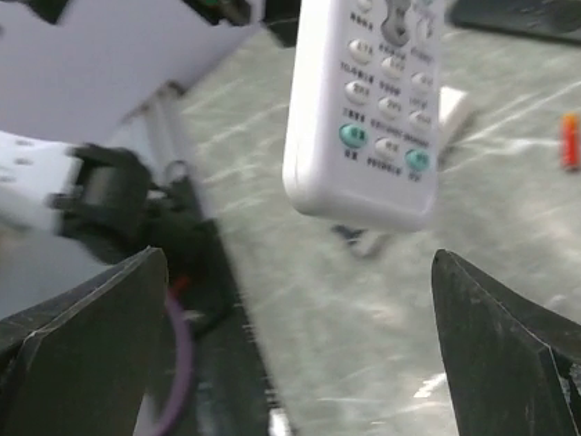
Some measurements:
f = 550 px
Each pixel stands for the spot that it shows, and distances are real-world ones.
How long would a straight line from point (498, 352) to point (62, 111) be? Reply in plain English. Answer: Somewhere around 29.2 inches.
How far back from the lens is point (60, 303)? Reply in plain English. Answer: Roughly 4.2 inches.
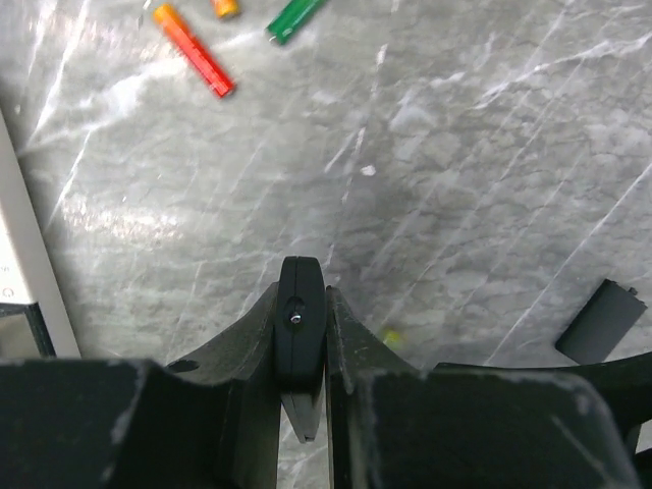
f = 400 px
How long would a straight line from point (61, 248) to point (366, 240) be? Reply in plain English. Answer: Somewhere around 6.1 inches.
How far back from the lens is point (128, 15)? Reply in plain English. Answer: Roughly 6.8 inches.
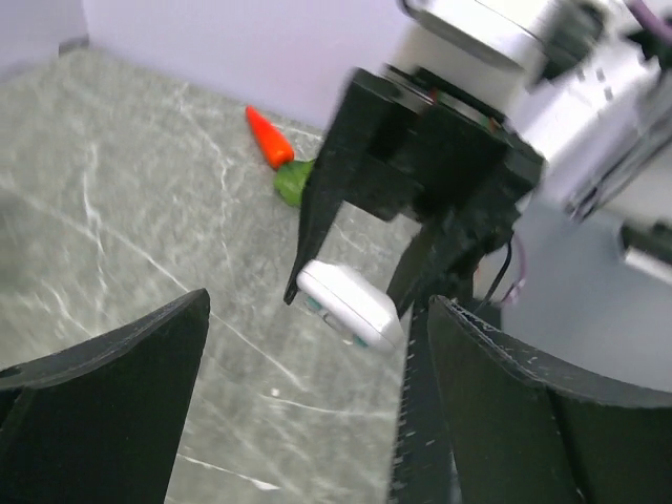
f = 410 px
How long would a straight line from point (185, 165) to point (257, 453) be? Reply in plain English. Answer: Somewhere around 16.8 inches.
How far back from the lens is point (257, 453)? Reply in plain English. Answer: Roughly 15.2 inches.
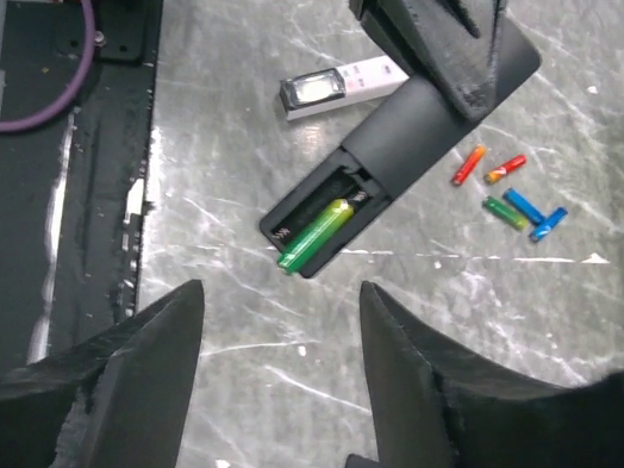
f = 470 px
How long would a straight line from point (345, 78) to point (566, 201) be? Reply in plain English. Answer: Somewhere around 9.6 inches.
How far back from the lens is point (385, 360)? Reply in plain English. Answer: Roughly 4.2 inches.
